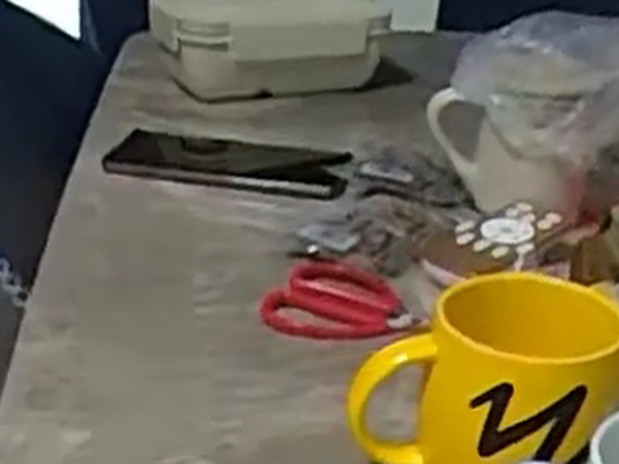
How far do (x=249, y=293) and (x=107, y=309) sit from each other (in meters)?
0.078

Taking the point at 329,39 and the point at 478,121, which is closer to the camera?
the point at 478,121

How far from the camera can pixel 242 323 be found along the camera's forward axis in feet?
2.139

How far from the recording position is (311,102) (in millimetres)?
977

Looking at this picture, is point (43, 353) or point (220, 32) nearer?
point (43, 353)

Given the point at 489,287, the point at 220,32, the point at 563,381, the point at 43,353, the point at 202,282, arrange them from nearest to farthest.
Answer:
the point at 563,381
the point at 489,287
the point at 43,353
the point at 202,282
the point at 220,32

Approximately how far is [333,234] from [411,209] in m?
0.077

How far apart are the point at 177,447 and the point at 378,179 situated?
31.6cm

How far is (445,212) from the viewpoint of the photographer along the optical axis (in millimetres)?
770

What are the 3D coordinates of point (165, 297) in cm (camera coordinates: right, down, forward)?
(-7.8, 3.5, 67.3)

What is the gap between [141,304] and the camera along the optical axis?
663mm

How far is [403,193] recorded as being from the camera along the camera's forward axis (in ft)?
2.613

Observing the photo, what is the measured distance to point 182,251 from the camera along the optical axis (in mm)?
727

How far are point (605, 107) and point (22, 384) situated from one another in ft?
1.359

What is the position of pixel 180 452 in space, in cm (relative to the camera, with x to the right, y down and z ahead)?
(-5.6, 9.7, 54.5)

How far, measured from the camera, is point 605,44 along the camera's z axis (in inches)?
29.49

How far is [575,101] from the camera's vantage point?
0.773 meters

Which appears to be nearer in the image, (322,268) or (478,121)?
(322,268)

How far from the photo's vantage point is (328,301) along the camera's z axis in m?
0.673

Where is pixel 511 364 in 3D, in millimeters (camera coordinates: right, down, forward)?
(79, 52, 480)

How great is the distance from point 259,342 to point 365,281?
3.47 inches

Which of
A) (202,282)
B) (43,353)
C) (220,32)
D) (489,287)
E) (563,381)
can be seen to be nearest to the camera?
(563,381)

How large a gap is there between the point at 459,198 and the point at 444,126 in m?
0.058
